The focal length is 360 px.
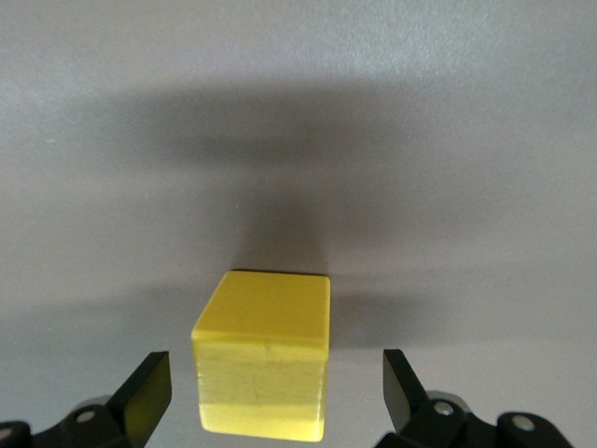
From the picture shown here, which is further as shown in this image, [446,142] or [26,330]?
[26,330]

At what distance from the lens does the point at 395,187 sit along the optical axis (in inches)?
6.19

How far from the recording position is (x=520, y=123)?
14.4cm

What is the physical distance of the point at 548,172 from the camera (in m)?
0.15

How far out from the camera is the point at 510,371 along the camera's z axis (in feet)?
0.61

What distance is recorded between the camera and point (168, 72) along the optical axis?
0.15 metres

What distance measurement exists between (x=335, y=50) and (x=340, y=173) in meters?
0.05

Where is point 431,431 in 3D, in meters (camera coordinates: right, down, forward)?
(0.034, 0.054, 0.094)

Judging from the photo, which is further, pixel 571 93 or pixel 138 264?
pixel 138 264

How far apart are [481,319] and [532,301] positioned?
0.080ft

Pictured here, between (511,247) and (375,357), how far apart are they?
0.09m

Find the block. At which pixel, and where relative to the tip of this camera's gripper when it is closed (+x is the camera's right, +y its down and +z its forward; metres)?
[265, 368], offset (-0.002, -0.007, -0.030)

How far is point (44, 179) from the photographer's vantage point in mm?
169

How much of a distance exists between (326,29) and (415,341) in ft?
0.49

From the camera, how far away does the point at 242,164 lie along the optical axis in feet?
0.52

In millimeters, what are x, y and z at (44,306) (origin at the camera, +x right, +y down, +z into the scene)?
(-139, 44, 194)

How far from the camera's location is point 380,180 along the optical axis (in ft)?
0.52

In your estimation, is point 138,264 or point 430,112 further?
point 138,264
